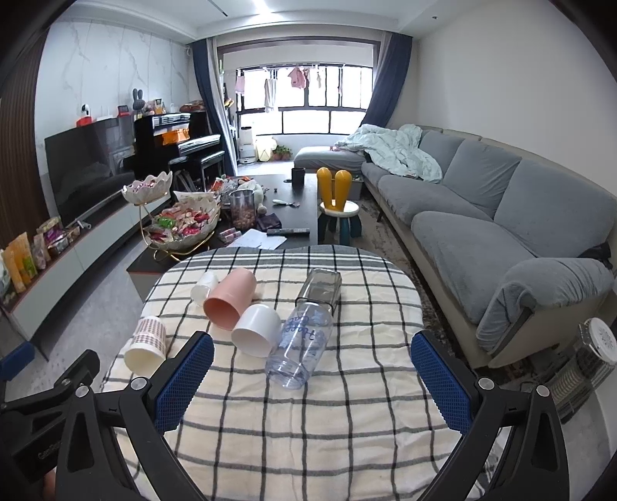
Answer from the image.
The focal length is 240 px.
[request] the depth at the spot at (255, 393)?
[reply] around 293 millimeters
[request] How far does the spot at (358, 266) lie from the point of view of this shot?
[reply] around 541 millimeters
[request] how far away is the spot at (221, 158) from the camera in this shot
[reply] around 2858 millimeters
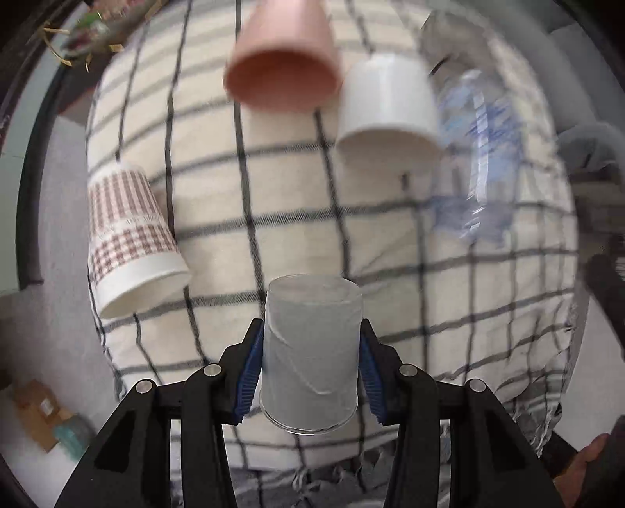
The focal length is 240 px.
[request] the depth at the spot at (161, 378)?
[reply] around 172 millimeters
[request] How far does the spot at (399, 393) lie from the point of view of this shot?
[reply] around 66 millimeters
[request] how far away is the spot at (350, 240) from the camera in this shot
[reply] around 168 millimeters
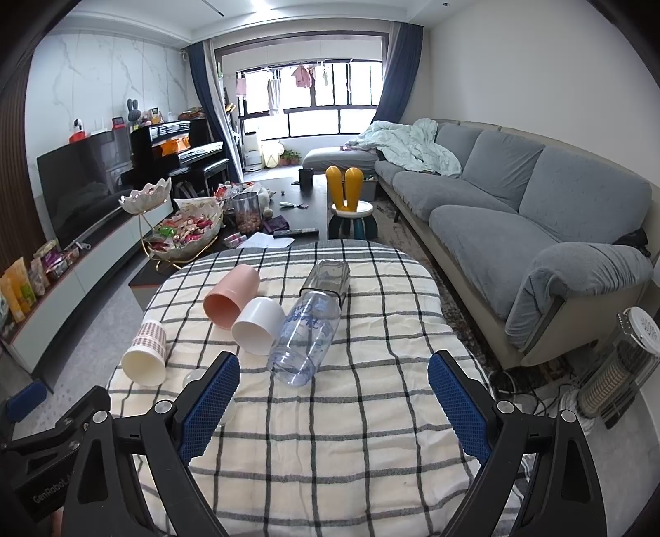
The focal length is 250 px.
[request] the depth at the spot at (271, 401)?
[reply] around 287 millimeters
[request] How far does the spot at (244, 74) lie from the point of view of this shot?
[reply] around 2934 millimeters
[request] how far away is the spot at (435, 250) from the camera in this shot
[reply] around 1174 millimeters
